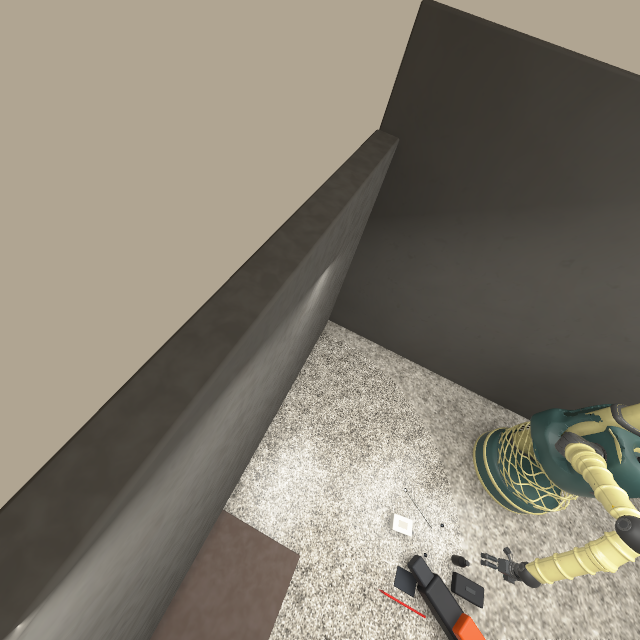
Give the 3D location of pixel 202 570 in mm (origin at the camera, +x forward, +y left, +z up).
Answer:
(1461, 638, -1359)

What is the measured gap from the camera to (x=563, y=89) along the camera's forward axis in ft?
3.22

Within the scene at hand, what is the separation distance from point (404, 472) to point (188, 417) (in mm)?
1964

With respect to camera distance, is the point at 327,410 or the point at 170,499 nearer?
the point at 170,499

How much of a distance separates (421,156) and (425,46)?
386mm

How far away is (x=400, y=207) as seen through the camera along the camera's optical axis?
153.2cm

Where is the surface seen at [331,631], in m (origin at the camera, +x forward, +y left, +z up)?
(1.438, -0.061, -1.663)

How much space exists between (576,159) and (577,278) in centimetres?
61.7

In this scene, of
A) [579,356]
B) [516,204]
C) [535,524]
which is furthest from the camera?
[535,524]

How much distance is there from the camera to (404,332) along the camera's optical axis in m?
2.26

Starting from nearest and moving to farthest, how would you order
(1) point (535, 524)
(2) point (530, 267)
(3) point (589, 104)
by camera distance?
(3) point (589, 104) → (2) point (530, 267) → (1) point (535, 524)

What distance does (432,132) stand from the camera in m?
1.23

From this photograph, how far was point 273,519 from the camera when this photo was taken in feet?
5.43

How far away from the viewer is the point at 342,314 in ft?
7.97

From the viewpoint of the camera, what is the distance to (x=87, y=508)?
0.35 m

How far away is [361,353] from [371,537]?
4.273ft

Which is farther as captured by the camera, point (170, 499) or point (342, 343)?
point (342, 343)

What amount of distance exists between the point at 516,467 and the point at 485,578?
70.6 cm

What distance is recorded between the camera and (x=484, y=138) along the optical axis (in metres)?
1.17

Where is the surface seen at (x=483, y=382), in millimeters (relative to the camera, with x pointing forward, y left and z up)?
(2289, -1390, -531)

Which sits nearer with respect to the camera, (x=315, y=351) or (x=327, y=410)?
(x=327, y=410)

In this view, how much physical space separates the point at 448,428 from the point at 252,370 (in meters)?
2.09

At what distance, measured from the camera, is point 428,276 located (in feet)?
5.83
